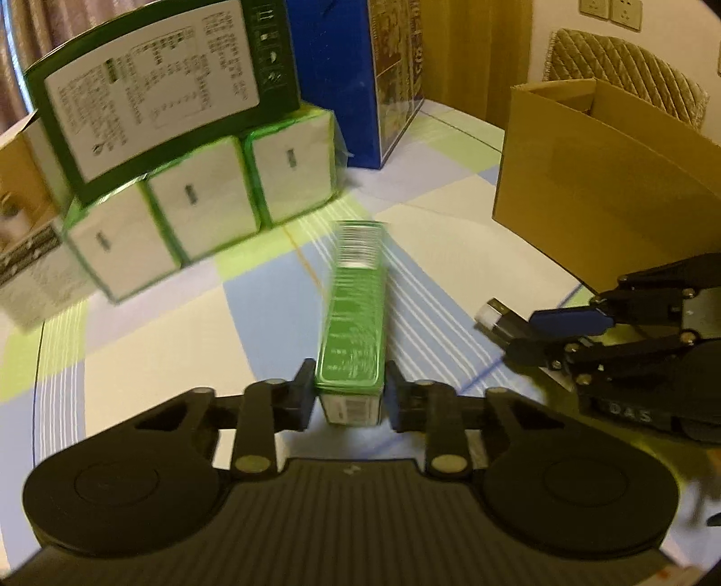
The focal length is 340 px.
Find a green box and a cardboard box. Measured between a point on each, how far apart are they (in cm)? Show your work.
Green box: at (351, 357), depth ≈ 14.5 cm
Cardboard box: at (607, 181), depth ≈ 17.4 cm
Gap in the image plane ≈ 20.3 cm
Depth gap = 17.4 - 14.5 = 2.9 cm
Total distance = √(gap in the image plane² + depth gap²) = √(20.3² + 2.9²) = 20.5 cm
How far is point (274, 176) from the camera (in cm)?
27.9
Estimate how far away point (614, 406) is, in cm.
9.7
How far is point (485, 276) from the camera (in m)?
0.252
